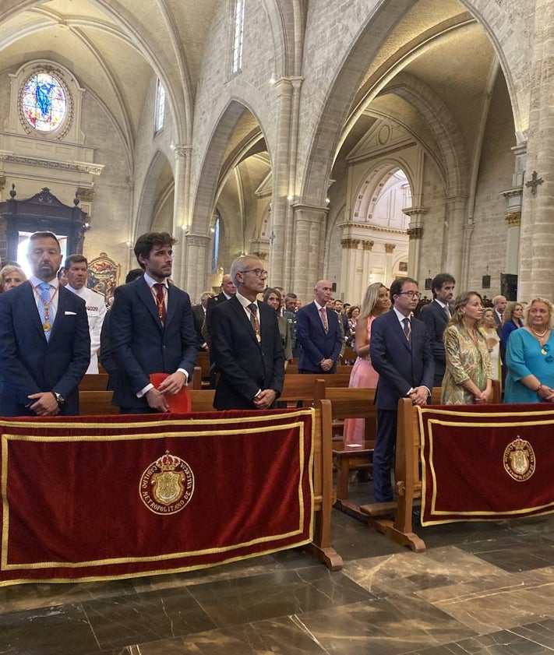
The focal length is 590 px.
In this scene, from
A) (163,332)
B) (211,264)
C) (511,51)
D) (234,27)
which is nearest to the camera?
(163,332)

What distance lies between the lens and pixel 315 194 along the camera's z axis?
1427 centimetres

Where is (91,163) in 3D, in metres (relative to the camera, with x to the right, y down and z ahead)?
(-8.00, -7.09, 25.47)

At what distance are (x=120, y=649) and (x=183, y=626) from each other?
1.01ft

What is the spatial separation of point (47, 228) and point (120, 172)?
17.5ft

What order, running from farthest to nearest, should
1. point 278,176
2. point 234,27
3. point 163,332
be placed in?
point 234,27, point 278,176, point 163,332

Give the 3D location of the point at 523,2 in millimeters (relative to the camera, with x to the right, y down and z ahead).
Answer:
(3572, -4714, 8570)

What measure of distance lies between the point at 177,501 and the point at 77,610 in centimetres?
68

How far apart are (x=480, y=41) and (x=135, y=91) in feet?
52.3

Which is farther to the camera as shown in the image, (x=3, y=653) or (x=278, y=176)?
(x=278, y=176)

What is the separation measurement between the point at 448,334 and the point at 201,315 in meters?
4.35

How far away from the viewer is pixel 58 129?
2497 cm

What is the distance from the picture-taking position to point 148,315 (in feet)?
12.1

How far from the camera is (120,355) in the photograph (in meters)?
3.54

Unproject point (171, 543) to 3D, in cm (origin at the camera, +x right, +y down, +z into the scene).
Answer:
(-56, 114, 313)

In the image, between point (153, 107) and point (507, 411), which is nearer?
point (507, 411)

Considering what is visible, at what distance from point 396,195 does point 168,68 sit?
1073 cm

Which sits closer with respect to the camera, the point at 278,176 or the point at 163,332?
the point at 163,332

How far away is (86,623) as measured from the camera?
2709mm

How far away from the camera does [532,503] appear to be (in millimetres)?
4207

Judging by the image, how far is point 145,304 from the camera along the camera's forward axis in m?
3.67

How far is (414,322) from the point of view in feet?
14.4

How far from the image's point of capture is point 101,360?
453cm
